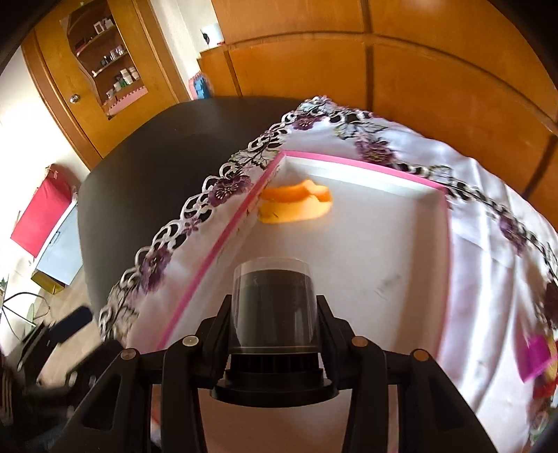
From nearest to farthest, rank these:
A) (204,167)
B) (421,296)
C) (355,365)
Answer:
(355,365)
(421,296)
(204,167)

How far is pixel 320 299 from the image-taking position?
0.354 feet

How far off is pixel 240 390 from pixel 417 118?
454 mm

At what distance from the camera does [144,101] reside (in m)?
1.203

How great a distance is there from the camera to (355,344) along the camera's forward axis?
0.073m

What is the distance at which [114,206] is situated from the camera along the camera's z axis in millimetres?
328

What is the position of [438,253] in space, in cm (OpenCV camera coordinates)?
(14.5, 0.9, 14.9)

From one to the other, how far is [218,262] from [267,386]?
131 mm

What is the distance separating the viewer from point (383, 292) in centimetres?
15.5

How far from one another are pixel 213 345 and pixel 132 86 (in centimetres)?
287.7

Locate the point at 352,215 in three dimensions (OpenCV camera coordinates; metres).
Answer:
(0.077, -0.028, 0.200)

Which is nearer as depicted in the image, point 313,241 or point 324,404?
point 324,404

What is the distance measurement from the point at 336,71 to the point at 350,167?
284 millimetres

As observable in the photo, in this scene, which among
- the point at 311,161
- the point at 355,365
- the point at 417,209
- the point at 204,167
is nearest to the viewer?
the point at 355,365

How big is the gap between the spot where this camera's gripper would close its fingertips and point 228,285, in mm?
72

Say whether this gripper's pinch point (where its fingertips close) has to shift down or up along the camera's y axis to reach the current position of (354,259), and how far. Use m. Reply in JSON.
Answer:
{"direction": "up", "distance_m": 0.023}

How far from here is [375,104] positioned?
0.320 metres

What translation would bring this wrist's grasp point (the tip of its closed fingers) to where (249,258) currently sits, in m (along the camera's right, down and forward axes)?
(-0.025, -0.023, 0.069)

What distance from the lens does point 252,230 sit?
0.214 m

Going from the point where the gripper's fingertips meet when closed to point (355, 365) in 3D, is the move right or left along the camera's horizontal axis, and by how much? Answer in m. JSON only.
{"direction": "right", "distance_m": 0.029}

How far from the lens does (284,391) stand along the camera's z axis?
6.1cm

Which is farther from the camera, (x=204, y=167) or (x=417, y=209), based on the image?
(x=204, y=167)

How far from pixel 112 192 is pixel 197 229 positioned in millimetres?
315

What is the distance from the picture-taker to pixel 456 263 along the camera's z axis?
0.153 m

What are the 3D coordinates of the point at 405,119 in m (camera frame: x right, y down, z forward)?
(0.249, -0.237, 0.302)

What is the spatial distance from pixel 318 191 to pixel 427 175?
0.527 feet

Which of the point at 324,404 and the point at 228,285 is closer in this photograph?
the point at 324,404
